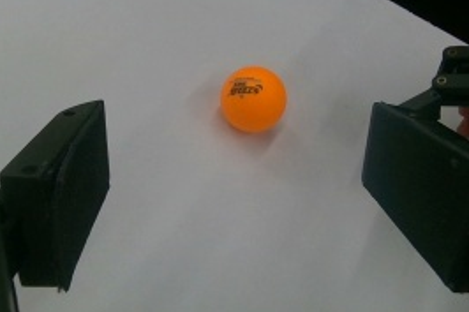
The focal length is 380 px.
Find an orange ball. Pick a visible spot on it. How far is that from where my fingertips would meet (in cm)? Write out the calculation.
Where the fingertips would meet: pixel (231, 128), depth ≈ 11.2 cm
Orange ball: pixel (253, 92), depth ≈ 21.7 cm
Ahead = object depth - fingertip depth = 21.7 - 11.2 = 10.5 cm
Right of the fingertips ≈ 2.1 cm
Down from the fingertips ≈ -1.9 cm
Straight-line distance = √(ahead² + right² + down²) = √(10.5² + 2.1² + (-1.9)²) = 10.9 cm
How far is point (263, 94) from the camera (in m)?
0.22
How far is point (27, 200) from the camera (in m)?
0.07
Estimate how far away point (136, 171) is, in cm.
21.0
